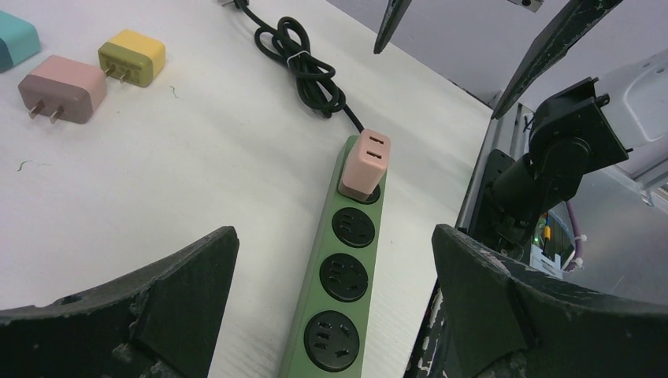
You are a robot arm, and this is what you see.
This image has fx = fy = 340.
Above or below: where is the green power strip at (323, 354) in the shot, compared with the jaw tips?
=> Below.
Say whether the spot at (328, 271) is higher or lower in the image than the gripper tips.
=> Lower.
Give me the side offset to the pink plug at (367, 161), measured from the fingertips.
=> 1 in right.
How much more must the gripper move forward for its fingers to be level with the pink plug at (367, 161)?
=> 4 in.
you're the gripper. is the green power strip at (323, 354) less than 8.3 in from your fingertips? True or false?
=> True.
